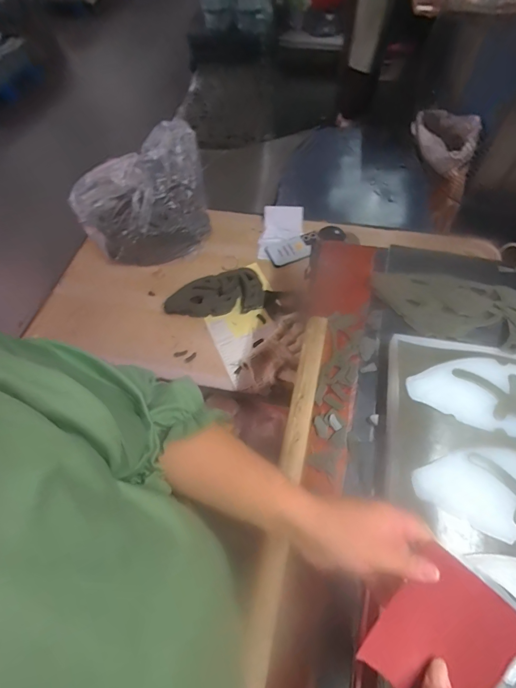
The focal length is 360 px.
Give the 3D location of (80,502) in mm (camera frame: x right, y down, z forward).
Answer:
(-104, 92, 209)

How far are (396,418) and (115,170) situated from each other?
0.93 metres

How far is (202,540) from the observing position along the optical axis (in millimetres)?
301

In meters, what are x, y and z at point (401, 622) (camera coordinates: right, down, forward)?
(0.116, 0.225, 0.289)

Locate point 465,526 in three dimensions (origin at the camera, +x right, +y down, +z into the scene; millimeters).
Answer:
(235, 207, 406)

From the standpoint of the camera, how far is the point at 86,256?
1.03 metres

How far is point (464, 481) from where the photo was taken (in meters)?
0.43

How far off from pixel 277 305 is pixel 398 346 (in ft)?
1.57

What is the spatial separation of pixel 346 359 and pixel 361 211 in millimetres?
1142

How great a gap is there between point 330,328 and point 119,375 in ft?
1.23

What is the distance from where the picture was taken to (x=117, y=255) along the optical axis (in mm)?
1017

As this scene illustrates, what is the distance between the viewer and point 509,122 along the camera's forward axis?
1.57m

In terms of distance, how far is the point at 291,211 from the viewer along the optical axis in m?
1.09

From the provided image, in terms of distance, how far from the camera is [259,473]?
326mm

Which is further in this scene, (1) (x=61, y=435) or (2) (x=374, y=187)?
(2) (x=374, y=187)

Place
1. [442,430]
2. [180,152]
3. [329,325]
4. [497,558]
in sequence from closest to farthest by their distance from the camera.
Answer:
1. [497,558]
2. [442,430]
3. [329,325]
4. [180,152]

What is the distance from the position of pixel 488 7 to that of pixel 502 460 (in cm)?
196.6

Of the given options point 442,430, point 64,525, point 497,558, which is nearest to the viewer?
point 64,525

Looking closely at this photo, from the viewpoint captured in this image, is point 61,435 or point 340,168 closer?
point 61,435

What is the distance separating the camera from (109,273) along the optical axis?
100.8 cm

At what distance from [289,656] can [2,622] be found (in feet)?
1.30

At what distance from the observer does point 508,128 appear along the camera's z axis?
1.59m

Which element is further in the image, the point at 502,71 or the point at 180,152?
the point at 502,71
